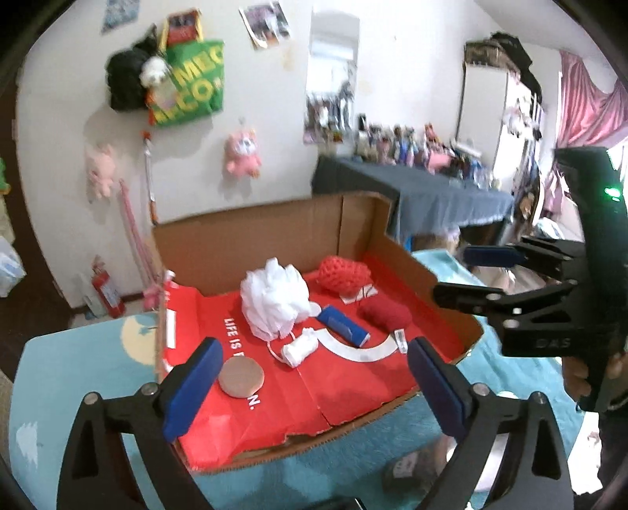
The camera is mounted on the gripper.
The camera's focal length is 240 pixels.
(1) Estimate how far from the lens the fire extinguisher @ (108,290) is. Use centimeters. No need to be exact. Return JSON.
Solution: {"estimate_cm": 102}
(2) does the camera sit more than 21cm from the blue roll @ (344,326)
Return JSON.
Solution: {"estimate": true}
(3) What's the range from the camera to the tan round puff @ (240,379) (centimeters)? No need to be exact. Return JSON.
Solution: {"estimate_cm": 24}
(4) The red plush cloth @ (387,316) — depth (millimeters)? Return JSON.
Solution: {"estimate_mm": 315}
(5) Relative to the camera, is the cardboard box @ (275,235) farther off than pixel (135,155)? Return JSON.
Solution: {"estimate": false}
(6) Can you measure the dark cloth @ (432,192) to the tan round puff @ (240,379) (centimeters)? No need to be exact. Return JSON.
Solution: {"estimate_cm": 91}
